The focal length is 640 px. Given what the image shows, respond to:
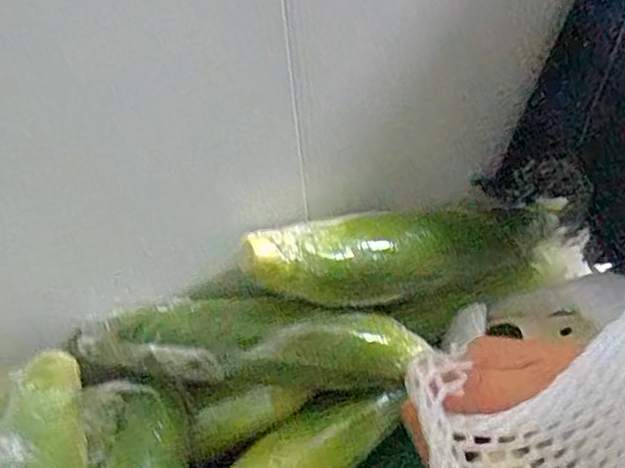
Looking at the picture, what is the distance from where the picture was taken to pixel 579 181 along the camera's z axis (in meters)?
0.427

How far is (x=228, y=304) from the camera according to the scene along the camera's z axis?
0.433m

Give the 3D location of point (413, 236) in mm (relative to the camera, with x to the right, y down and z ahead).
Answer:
(70, 3, 439)

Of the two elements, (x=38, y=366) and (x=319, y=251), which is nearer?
(x=38, y=366)

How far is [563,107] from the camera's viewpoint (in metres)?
0.413

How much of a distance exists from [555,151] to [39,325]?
357mm

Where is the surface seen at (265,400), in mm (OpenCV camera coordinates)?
(-35, 124, 463)

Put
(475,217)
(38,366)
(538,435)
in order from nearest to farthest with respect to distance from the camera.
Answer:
1. (538,435)
2. (38,366)
3. (475,217)

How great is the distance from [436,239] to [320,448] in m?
0.173

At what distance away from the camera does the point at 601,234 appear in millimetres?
434

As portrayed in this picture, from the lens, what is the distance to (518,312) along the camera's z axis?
1.615ft

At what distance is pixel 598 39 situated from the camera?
388mm

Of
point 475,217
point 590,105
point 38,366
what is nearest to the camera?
point 38,366

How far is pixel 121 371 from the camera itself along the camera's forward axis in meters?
0.424

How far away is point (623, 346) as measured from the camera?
0.221m

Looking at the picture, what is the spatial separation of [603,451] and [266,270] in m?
0.232

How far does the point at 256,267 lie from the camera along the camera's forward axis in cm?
39.8

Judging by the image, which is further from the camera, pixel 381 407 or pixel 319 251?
pixel 381 407

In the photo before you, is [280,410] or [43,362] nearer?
[43,362]

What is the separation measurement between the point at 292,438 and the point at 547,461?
0.259 metres

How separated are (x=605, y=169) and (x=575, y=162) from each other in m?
0.019

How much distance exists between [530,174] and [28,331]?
0.348m

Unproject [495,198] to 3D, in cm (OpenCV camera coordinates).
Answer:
(12.8, -2.4, 44.4)
